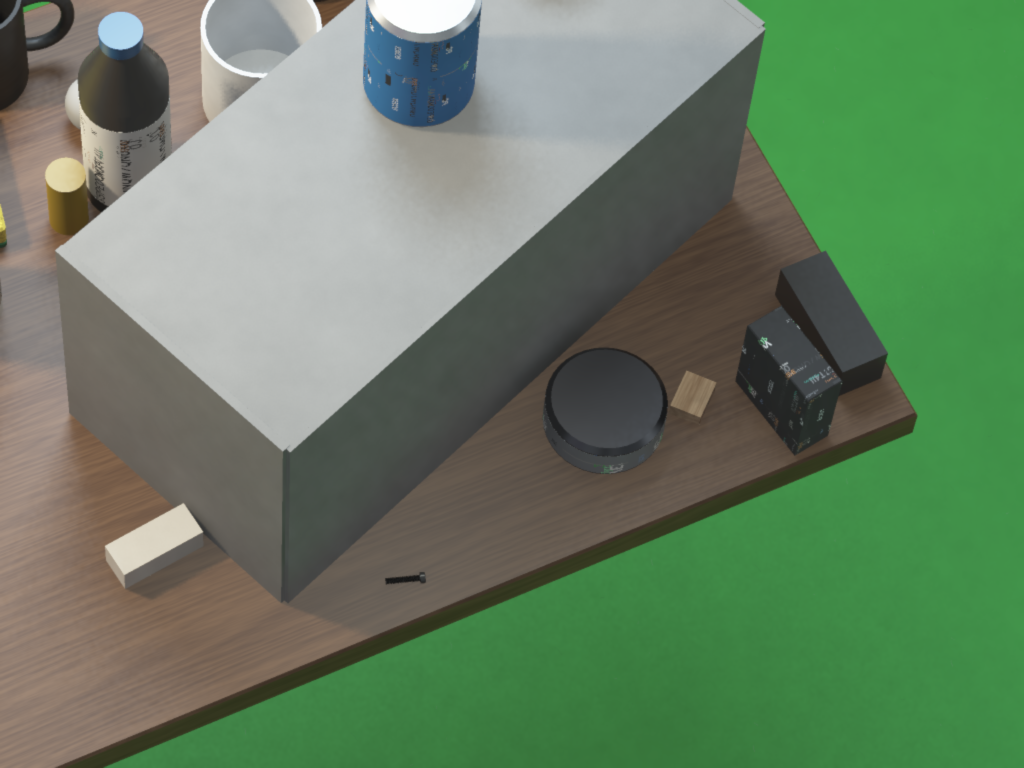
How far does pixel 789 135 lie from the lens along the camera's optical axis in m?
3.98

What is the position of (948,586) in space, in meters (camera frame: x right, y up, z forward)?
(0.404, -0.187, 3.750)

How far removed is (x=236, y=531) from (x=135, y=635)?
9.9cm

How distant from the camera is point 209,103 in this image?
2.90 m

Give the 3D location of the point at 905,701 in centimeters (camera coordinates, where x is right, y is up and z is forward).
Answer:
(35.8, -28.9, 369.2)

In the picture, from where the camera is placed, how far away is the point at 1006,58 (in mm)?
4032

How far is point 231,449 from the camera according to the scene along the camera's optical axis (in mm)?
2612

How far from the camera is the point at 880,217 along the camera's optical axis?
3936 millimetres

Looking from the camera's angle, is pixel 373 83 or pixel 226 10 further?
pixel 226 10

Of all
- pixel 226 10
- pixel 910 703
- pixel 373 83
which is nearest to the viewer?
pixel 373 83

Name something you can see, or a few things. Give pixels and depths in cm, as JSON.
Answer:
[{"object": "box", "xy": [788, 380], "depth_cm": 275.7}, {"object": "can", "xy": [605, 410], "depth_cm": 278.5}]

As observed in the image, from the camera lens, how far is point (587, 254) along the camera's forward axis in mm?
2742

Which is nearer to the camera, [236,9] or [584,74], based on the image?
[584,74]

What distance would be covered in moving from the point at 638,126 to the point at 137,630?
47.7 centimetres

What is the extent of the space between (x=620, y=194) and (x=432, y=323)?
0.19 m

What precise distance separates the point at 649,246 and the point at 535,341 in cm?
11.9

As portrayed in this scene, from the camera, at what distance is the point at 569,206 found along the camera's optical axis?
2648mm

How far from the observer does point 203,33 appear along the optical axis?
2.84 meters
